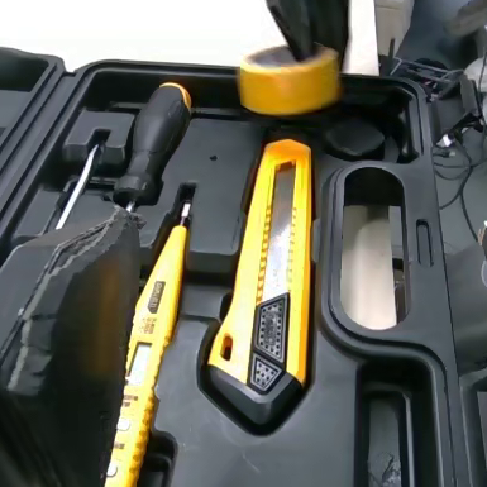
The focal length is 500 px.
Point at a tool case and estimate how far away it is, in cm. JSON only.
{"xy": [391, 445], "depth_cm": 17.6}
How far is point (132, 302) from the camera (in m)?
0.094
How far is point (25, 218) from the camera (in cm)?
22.1
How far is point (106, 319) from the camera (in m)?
0.077
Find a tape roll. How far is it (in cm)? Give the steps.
Pixel: (278, 85)
Endpoints: (238, 81), (339, 81)
Apparent size = 339 - 238 = 101 px
True size ≈ 5.0 cm
Depth = focal length · true size / apparent size = 500 · 5.0 / 101 = 24.8 cm
